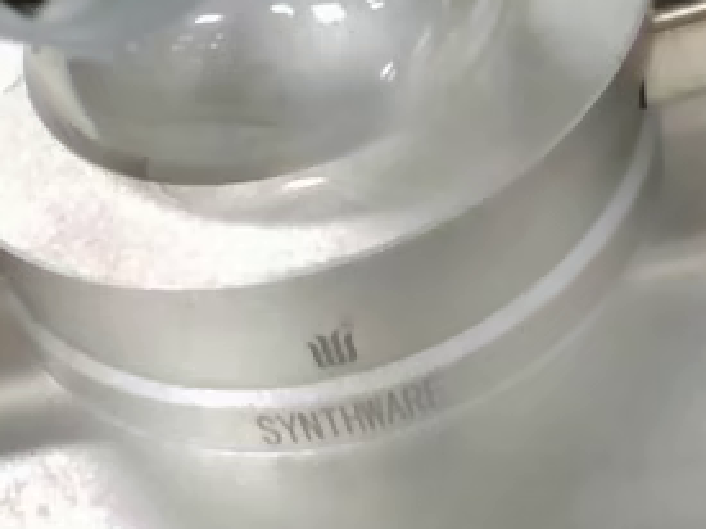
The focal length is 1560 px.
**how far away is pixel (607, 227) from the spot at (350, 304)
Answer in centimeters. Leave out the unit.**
3.0

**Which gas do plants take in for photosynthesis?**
Carbon dioxide

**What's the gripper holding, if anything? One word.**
Nothing

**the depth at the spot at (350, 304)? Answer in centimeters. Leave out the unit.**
14.6

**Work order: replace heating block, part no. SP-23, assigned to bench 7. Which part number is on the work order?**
SP-23

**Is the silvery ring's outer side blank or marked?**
Marked, with a logo and lettering

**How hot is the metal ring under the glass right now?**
Can't tell from a photo

